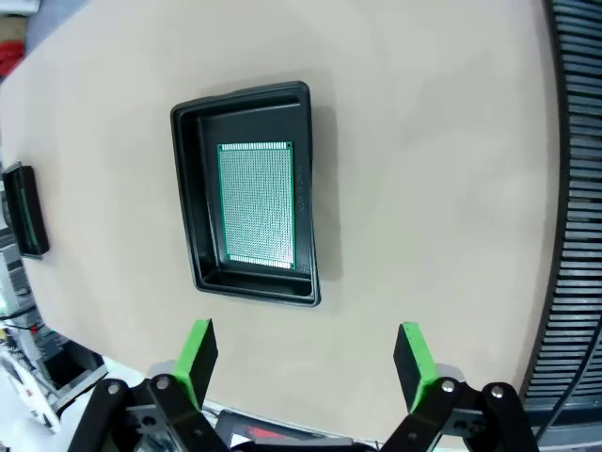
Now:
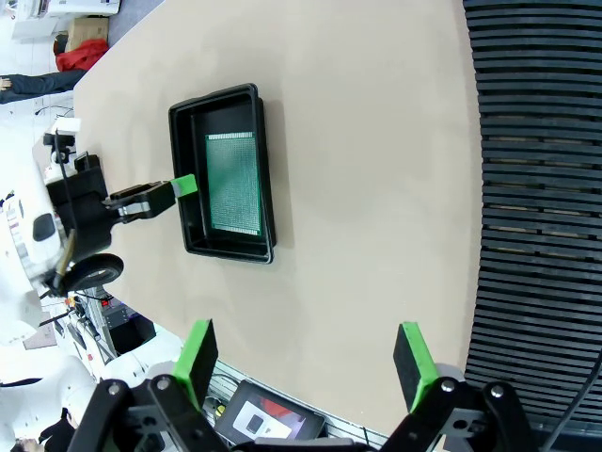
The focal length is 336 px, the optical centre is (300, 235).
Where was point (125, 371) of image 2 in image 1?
hidden
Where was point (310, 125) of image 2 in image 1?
[373, 138]
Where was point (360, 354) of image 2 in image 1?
hidden
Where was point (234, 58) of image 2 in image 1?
[258, 49]
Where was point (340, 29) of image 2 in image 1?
[416, 33]
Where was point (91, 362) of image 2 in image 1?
[31, 397]
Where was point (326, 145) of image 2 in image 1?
[394, 162]
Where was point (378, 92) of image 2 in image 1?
[461, 109]
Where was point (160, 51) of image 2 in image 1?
[134, 36]
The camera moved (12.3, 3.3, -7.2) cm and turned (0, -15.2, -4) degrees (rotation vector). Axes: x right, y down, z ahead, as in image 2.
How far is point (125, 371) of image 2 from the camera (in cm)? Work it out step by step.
Same point in image 1: hidden, so can't triangulate
Depth ≈ 77.7 cm
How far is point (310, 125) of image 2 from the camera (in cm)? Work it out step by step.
Same point in image 1: (373, 138)
Lens distortion: small
Corrected for the turn = (373, 138) rotated by (0, 15.2, 4) degrees = (482, 137)
Parallax in x = 482 - 310 = 172 px
Pixels from centre = 482 - 300 = 182 px
Depth = (focal length · move right - pixels from centre · move ahead) / parallax = (336 · 12.3 - 182 · (-7.2)) / 172 = (4132.8 - (-1310.4)) / 172 = 5443.2 / 172 = 31.6 cm
